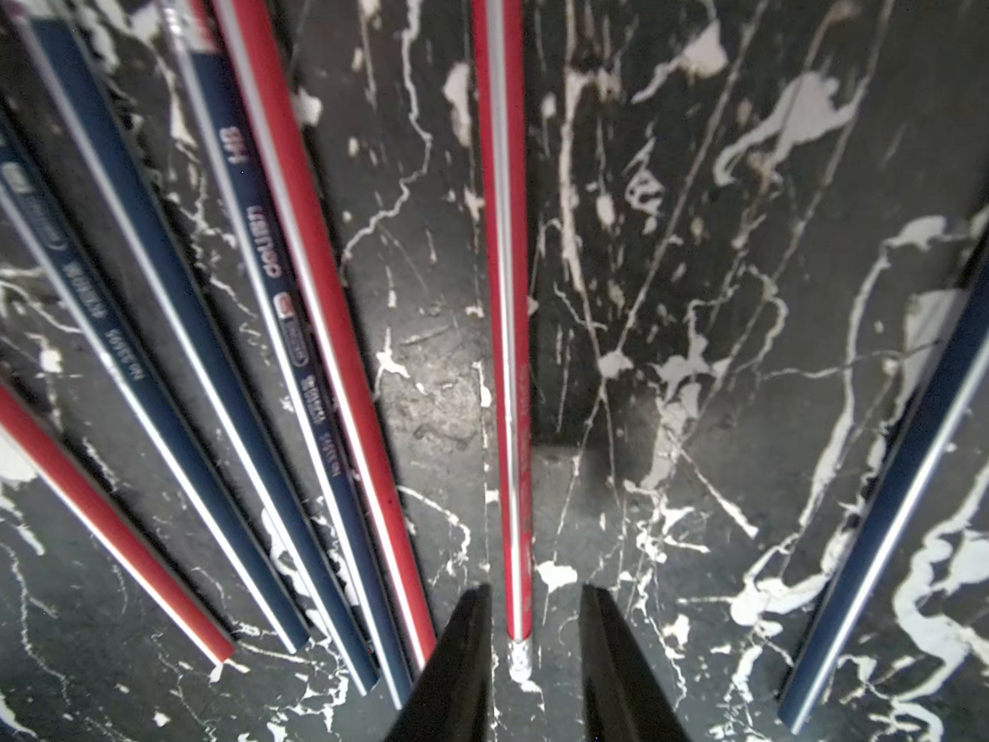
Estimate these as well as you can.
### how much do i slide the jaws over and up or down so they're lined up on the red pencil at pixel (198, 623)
left 10.6 cm and down 4.2 cm

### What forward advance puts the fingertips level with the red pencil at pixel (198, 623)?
~2.5 cm

